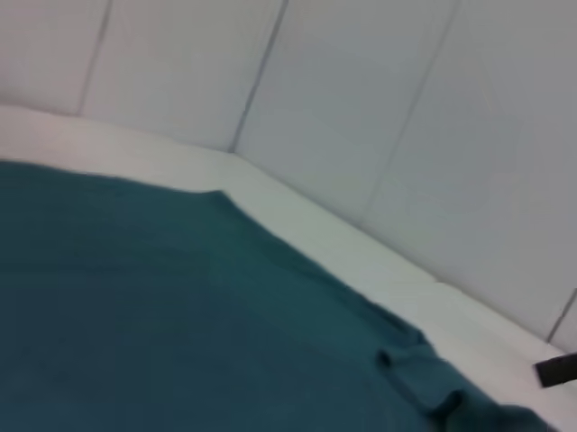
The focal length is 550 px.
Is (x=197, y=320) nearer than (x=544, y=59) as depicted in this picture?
Yes

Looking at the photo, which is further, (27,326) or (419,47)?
(419,47)

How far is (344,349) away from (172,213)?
0.966 feet

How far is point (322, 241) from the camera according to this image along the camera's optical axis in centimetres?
87.5

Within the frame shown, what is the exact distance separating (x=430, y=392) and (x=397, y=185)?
576 mm

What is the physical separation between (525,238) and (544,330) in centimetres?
14.4

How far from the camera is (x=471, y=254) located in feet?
3.034

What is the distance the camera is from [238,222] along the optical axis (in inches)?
30.06

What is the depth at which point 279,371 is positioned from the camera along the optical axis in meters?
0.435

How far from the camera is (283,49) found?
1.209m

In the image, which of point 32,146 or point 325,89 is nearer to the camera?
point 32,146

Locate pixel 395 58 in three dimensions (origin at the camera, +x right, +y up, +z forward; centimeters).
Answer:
(21.1, 30.3, 103.5)

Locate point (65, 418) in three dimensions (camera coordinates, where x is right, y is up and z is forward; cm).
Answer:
(-11.7, -10.7, 29.9)

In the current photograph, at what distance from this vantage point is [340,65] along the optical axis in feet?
3.653

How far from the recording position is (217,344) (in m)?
0.436

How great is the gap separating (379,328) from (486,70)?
547mm

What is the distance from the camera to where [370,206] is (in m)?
1.054
